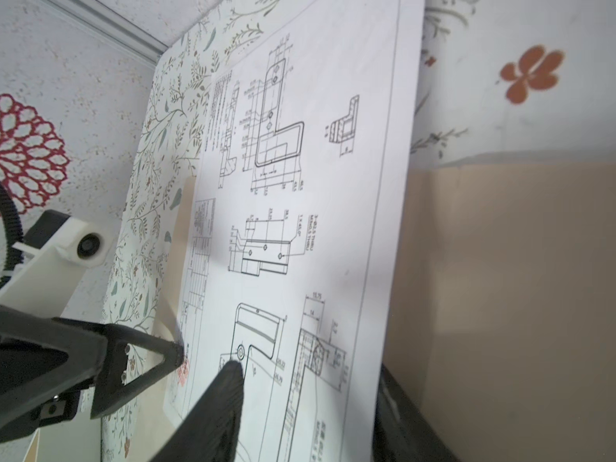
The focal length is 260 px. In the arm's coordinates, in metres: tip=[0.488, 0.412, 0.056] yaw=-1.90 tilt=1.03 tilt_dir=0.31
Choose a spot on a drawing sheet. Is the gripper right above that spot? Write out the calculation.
Drawing sheet: pixel (300, 184)
Going straight down, the gripper lands at: (339, 366)
Error right in the image ≈ -0.021 m
Error up in the image ≈ 0.085 m
Image right, in the arm's axes = (cos(yaw), sin(yaw)) = (cos(-1.90), sin(-1.90)) = (-0.323, -0.946)
Image up, in the arm's axes = (-sin(yaw), cos(yaw)) = (0.946, -0.323)
Move = error right × image right + error up × image up = -0.021 × (-0.323, -0.946) + 0.085 × (0.946, -0.323) = (0.087, -0.008) m
Goal = tip + move = (0.488, 0.412) + (0.087, -0.008) = (0.575, 0.404) m
Distance to move = √(0.087² + (-0.008)²) = 0.087 m
Lined up (within 0.02 m)? 0.087 ≥ 0.02, so no
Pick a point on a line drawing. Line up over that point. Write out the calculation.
Line drawing: pixel (342, 130)
Going straight down, the gripper lands at: (339, 366)
Error right in the image ≈ 0.010 m
Error up in the image ≈ 0.101 m
Image right, in the arm's axes = (cos(yaw), sin(yaw)) = (cos(-1.90), sin(-1.90)) = (-0.323, -0.946)
Image up, in the arm's axes = (-sin(yaw), cos(yaw)) = (0.946, -0.323)
Move = error right × image right + error up × image up = 0.010 × (-0.323, -0.946) + 0.101 × (0.946, -0.323) = (0.092, -0.042) m
Goal = tip + move = (0.488, 0.412) + (0.092, -0.042) = (0.580, 0.370) m
Distance to move = √(0.092² + (-0.042)²) = 0.101 m
Lined up before moving (within 0.02 m)? 0.101 ≥ 0.02, so no
